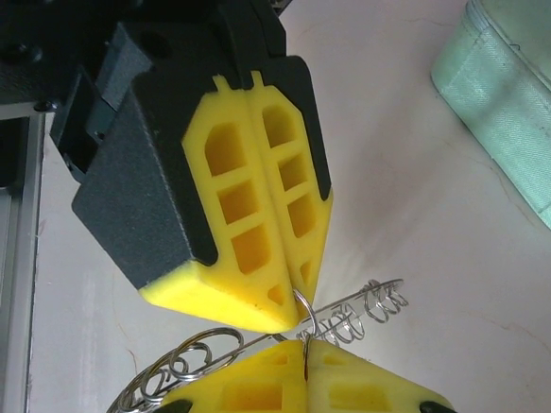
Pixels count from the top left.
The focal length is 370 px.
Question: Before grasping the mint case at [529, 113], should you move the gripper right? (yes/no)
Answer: yes

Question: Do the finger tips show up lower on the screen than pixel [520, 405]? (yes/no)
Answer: no

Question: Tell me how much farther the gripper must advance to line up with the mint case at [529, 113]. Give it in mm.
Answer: 257 mm

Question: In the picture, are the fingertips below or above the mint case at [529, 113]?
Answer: below

